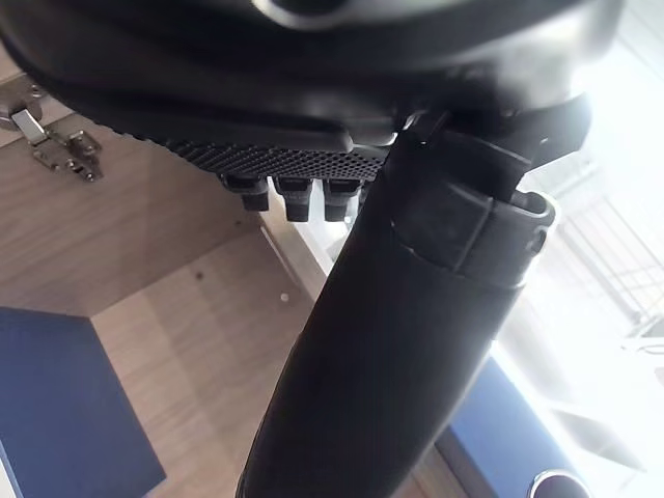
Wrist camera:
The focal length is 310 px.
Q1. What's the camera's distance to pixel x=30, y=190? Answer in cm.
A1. 27.3 cm.

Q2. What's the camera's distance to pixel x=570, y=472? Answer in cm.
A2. 14.2 cm.

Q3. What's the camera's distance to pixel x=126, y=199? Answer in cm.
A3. 34.0 cm.

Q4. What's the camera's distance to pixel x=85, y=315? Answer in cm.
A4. 49.7 cm.

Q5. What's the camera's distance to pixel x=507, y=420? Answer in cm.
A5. 16.1 cm.

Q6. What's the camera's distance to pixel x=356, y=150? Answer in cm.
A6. 6.2 cm.

